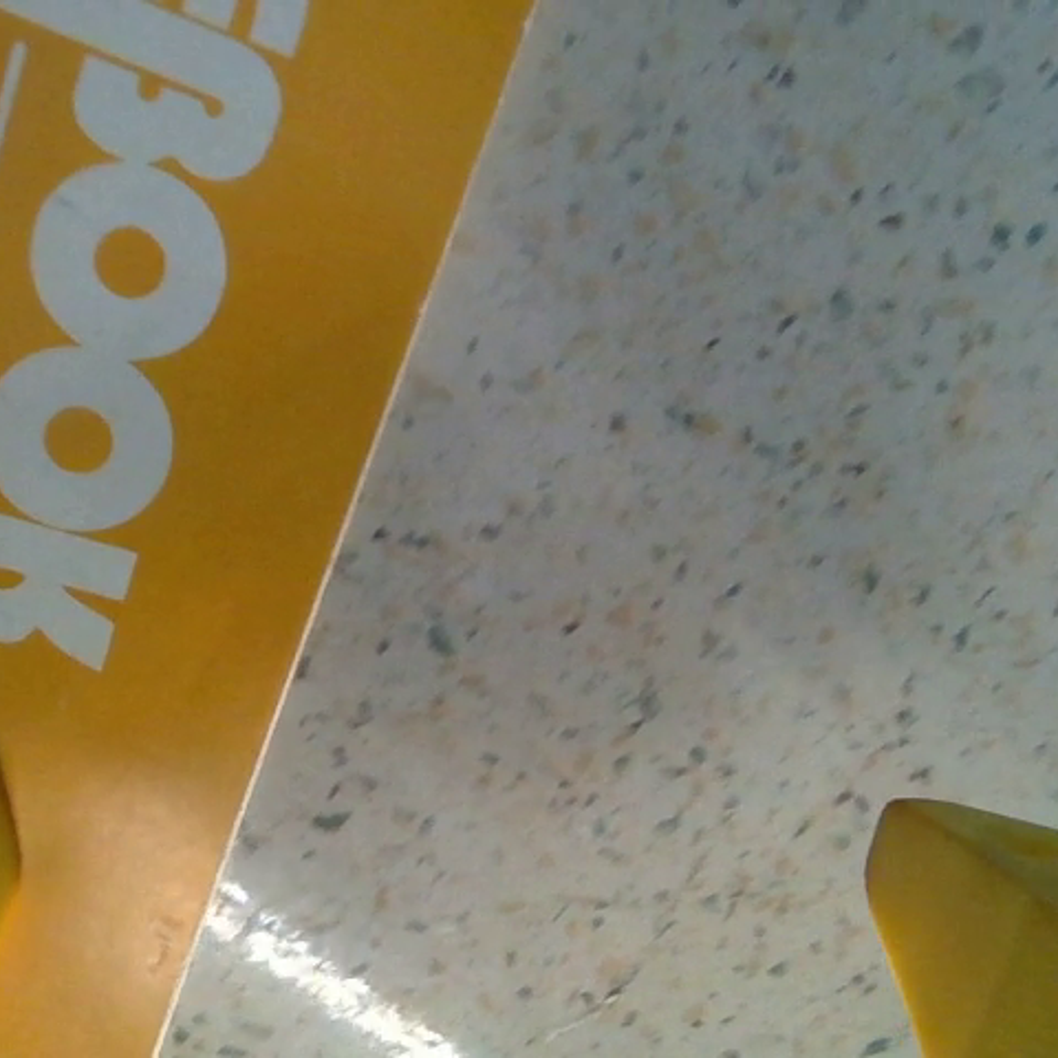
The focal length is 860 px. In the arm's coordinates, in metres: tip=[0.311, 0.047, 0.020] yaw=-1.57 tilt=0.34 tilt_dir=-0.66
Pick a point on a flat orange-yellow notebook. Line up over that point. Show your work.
Flat orange-yellow notebook: pixel (100, 397)
Where the gripper would land: (420, 793)
Gap right in the picture: about -0.033 m
Gap up in the picture: about 0.048 m
Picture right, in the arm's axes = (cos(yaw), sin(yaw)) = (cos(-1.57), sin(-1.57)) = (0.001, -1.000)
Picture up, in the arm's axes = (-sin(yaw), cos(yaw)) = (1.000, 0.001)
Move = gap right * picture right + gap up * picture up = -0.033 * (0.001, -1.000) + 0.048 * (1.000, 0.001) = (0.048, 0.033) m
Goal = tip + move = (0.311, 0.047) + (0.048, 0.033) = (0.359, 0.080) m
Length of the move = sqrt(0.048^2 + 0.033^2) = 0.058 m
Lined up before moving (within 0.02 m)? 0.058 >= 0.02, so no
